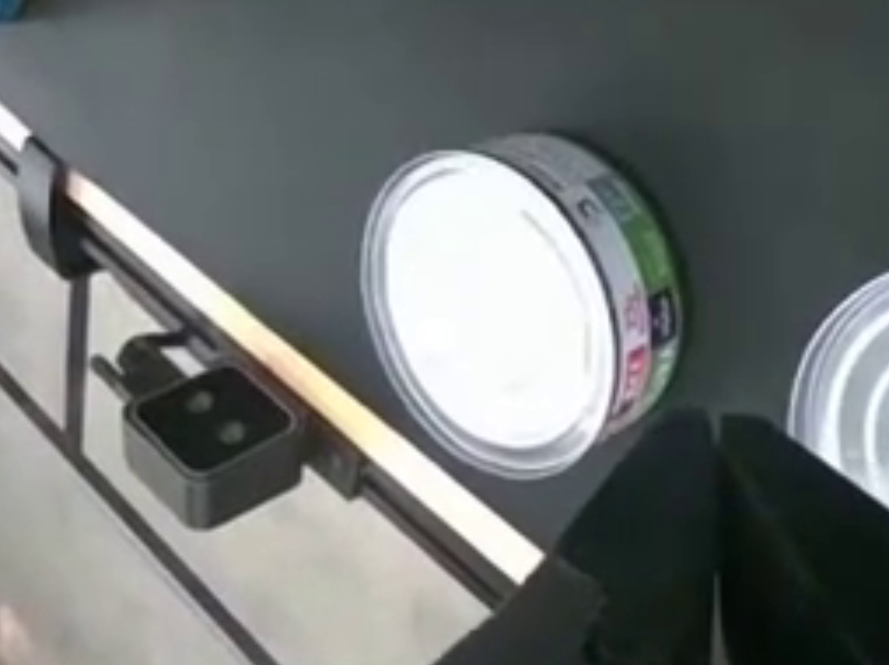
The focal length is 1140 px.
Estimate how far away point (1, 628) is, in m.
3.12
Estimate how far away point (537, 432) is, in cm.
28.3
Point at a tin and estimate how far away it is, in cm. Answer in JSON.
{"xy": [519, 274], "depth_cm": 27.4}
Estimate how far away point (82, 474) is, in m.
2.55
